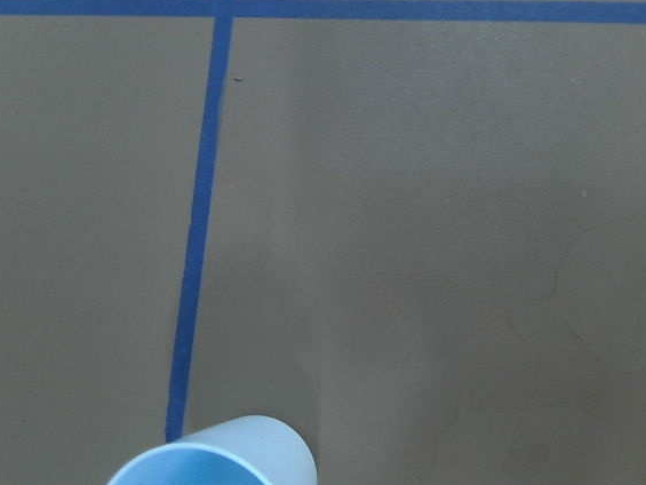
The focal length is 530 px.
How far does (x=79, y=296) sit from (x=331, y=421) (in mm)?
148

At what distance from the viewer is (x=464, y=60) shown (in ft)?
0.842

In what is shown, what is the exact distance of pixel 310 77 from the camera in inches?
10.56

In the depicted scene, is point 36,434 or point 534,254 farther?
point 36,434

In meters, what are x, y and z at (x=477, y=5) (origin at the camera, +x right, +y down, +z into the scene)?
(0.075, -0.115, 0.258)

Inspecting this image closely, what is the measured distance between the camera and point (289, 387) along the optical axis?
0.845 ft

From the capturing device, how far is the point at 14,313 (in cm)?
28.4

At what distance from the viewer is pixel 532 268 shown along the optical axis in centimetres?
24.5

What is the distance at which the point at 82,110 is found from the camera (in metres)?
0.287

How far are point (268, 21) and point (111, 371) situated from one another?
20.0cm

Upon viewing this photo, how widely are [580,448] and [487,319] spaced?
6.9 centimetres

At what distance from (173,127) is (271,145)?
55mm

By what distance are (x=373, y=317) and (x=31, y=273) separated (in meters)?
0.187

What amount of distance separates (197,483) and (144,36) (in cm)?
23.1

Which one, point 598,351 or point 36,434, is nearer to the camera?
point 598,351

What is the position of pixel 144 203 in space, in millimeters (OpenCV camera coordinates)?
(-94, -21, 277)

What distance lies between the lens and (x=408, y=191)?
25.6 cm

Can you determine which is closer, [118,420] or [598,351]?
[598,351]

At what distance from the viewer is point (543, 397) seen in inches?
9.43

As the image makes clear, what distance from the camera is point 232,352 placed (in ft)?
0.864

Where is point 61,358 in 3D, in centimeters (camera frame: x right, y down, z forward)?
(-14.0, 6.2, 27.8)
